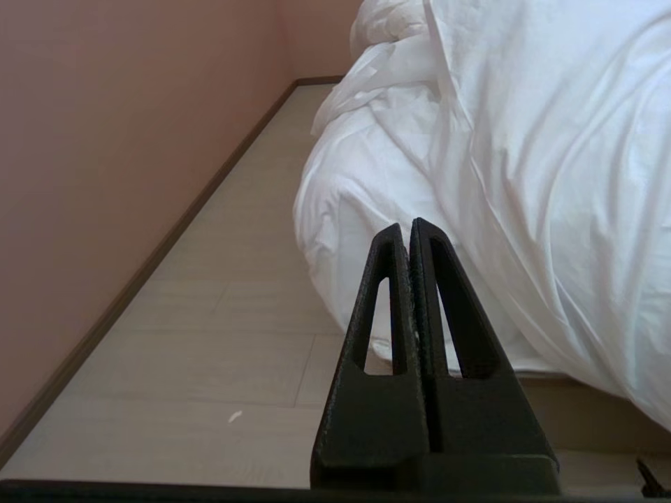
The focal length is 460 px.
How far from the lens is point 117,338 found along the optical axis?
1.197 meters

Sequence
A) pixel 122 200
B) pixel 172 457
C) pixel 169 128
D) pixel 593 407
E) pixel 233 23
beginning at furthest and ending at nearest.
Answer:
pixel 233 23
pixel 169 128
pixel 122 200
pixel 172 457
pixel 593 407

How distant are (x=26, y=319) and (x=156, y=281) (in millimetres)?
385

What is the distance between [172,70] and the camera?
1.550 meters

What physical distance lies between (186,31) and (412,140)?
4.614 ft

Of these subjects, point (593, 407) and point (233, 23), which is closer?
point (593, 407)

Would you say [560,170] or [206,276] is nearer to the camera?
[560,170]

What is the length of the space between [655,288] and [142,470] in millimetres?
912

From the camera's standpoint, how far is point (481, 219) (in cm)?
44.9

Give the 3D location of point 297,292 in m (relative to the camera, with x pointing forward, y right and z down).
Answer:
(1.230, -0.100, 0.110)

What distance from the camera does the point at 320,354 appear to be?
1.043 meters

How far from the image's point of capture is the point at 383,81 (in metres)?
0.614

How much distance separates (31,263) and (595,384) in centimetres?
110.6

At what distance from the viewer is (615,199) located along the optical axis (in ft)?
1.168

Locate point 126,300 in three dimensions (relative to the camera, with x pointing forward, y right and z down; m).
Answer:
(1.298, -0.579, 0.135)

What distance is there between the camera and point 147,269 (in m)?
1.396

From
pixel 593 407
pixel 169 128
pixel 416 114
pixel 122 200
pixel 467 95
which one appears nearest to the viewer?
pixel 467 95

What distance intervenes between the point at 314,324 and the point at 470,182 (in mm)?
742

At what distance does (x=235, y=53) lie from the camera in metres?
1.987

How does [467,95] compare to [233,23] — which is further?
[233,23]

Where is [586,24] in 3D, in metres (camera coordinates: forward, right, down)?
(0.401, 0.231, -0.210)

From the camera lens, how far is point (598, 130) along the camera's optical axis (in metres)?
0.371

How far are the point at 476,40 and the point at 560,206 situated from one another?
7.89 inches
